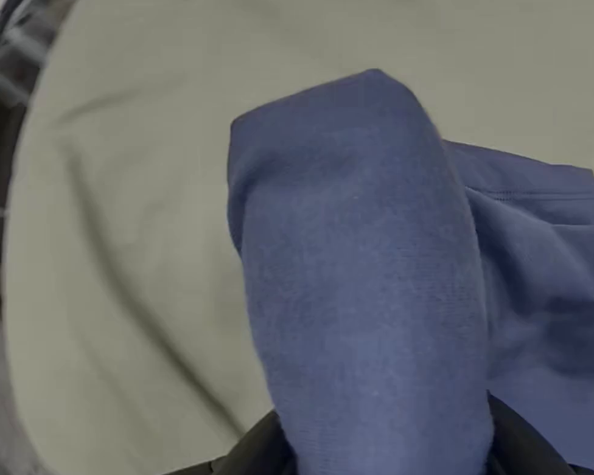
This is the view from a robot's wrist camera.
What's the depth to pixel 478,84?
17.3 centimeters.
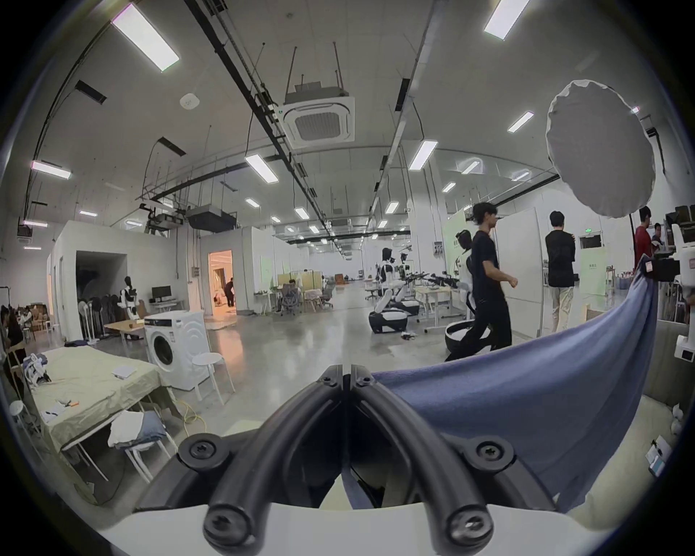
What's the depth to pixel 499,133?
416.1 centimeters.
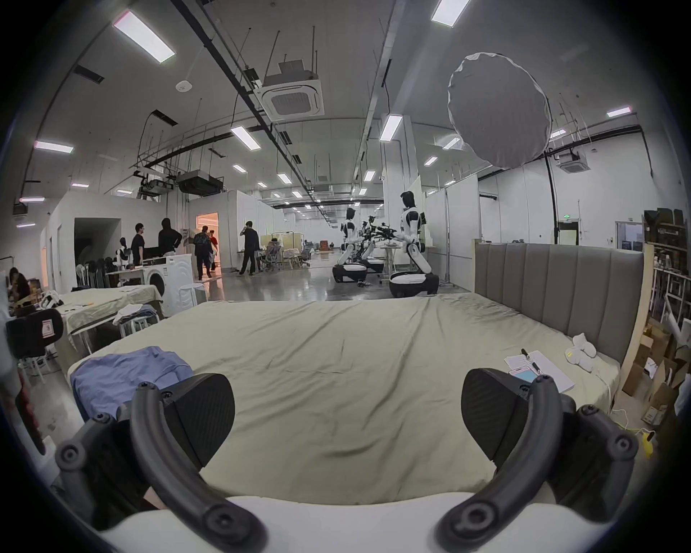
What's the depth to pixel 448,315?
90.4 centimeters.
